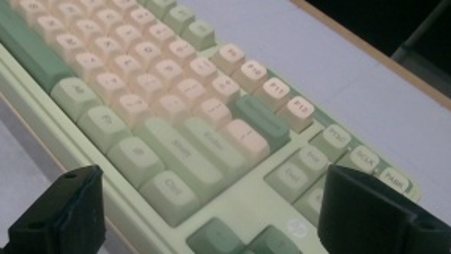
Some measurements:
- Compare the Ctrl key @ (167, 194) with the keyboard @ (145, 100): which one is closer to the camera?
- the Ctrl key
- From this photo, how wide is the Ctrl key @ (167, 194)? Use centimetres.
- 2 centimetres
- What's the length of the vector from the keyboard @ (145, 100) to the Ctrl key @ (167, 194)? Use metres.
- 0.06 metres
